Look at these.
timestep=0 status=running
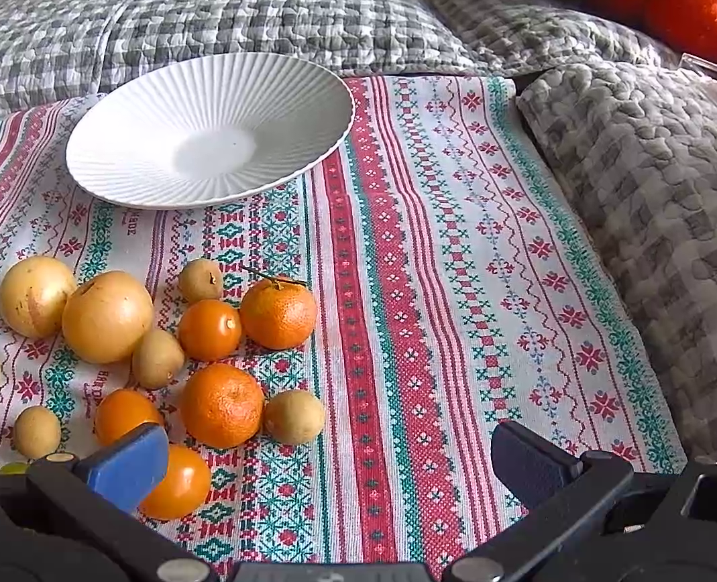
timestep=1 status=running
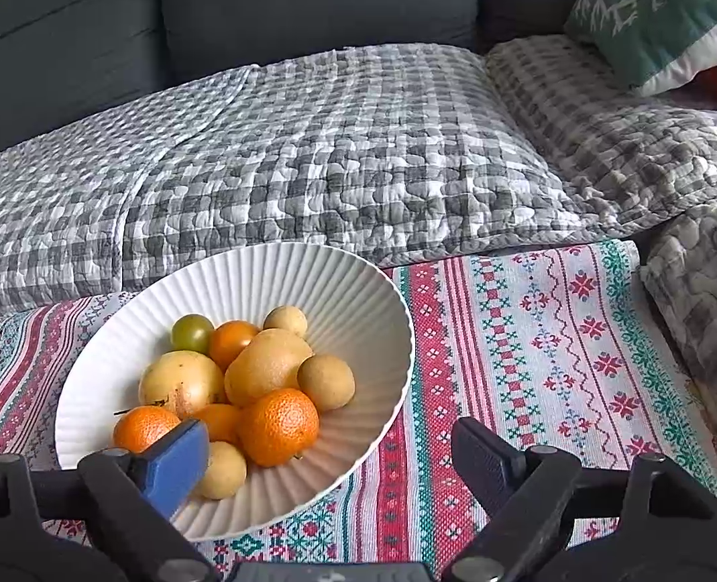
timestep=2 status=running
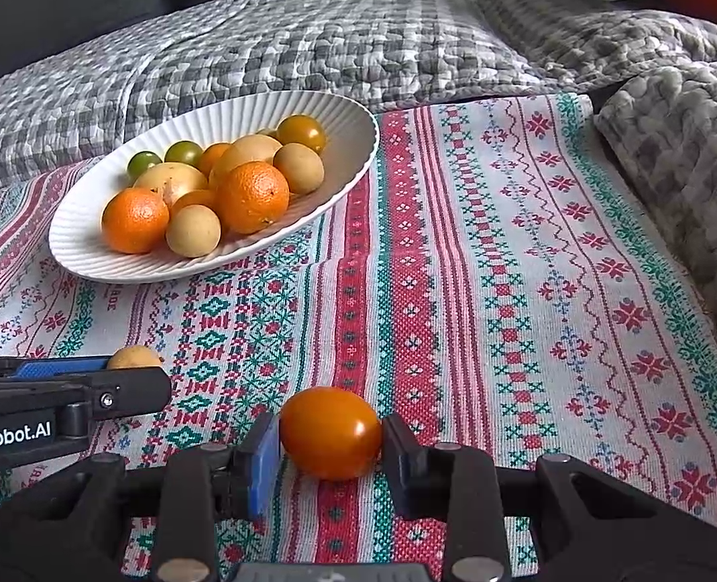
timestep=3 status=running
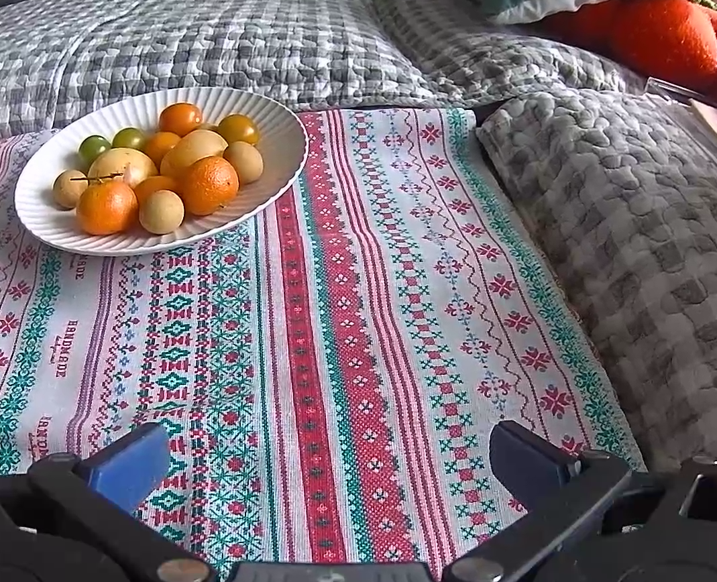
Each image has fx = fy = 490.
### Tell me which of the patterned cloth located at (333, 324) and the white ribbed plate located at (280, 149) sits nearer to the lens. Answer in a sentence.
The patterned cloth is nearer the lens.

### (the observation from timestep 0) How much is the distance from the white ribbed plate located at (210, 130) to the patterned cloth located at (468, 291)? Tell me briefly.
9.5 inches

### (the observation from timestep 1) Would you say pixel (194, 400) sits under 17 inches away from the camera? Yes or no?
Yes

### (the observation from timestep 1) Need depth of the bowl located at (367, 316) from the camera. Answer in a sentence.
The camera is 10.9 inches from the bowl located at (367, 316).

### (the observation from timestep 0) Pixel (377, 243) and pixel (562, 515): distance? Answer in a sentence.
They're about 9.4 inches apart.

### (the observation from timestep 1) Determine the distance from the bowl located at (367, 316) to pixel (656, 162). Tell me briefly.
Approximately 9.1 inches.

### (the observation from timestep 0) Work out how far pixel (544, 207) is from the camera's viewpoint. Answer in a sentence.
Its depth is about 12.9 inches.

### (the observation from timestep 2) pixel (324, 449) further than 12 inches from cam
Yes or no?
No

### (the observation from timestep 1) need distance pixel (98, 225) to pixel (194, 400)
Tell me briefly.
Looks like 9.2 inches.

